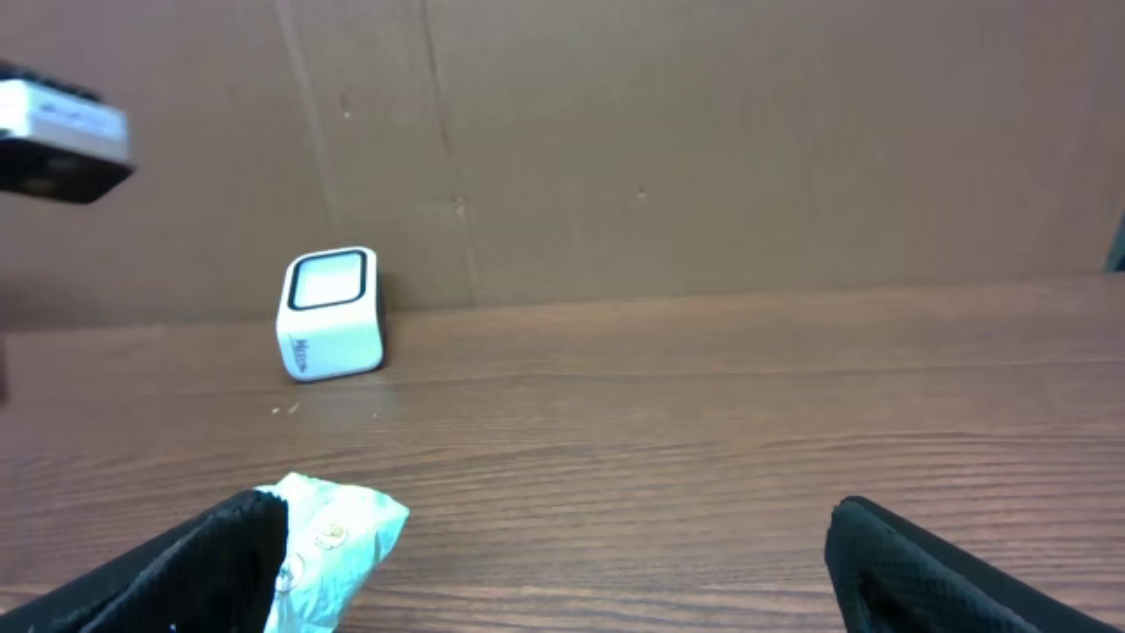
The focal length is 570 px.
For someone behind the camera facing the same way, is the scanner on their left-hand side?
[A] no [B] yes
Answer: B
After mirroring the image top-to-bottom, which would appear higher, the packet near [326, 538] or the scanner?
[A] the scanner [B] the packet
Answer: B
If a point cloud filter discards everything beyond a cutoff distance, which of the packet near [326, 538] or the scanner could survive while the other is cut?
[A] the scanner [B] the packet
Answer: B
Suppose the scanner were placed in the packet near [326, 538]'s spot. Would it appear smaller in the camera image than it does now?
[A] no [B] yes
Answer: A
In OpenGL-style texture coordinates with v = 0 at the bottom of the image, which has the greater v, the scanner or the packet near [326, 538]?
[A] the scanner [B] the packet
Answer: A
